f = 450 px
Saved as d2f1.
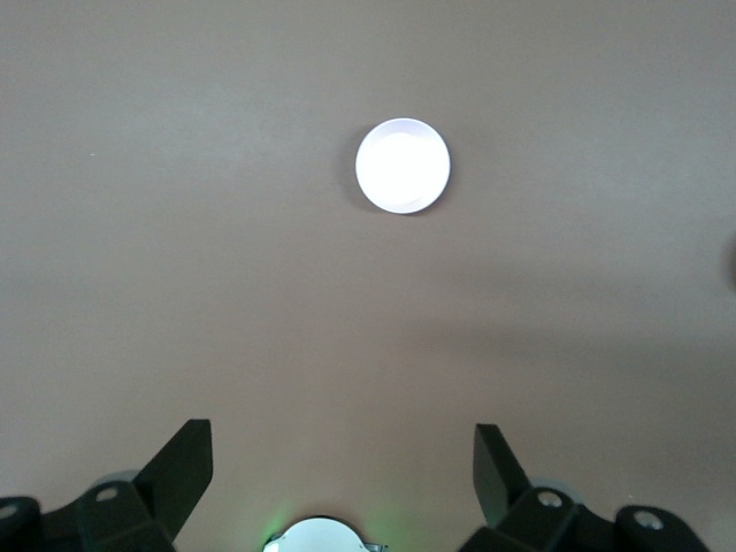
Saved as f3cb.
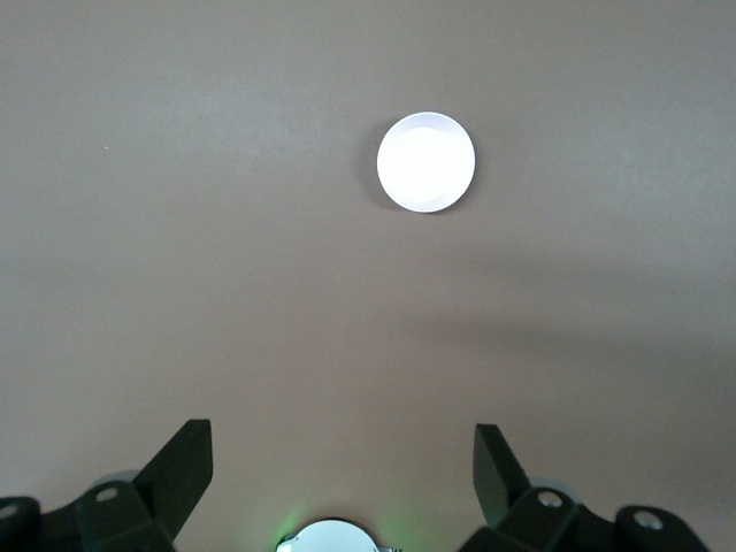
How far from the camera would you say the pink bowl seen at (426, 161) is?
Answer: 58.4 centimetres.
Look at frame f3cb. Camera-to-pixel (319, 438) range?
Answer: 67.6 centimetres.
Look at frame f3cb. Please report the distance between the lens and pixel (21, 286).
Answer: 65.1 centimetres.
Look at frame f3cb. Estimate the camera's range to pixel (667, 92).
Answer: 55.5 centimetres.
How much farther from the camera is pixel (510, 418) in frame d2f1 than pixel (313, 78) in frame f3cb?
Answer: 10.5 centimetres.
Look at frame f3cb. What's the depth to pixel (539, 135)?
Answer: 57.4 centimetres.
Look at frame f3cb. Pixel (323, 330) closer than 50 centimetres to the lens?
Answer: Nope.
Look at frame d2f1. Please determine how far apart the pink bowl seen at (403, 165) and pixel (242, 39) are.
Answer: 27.2 centimetres.
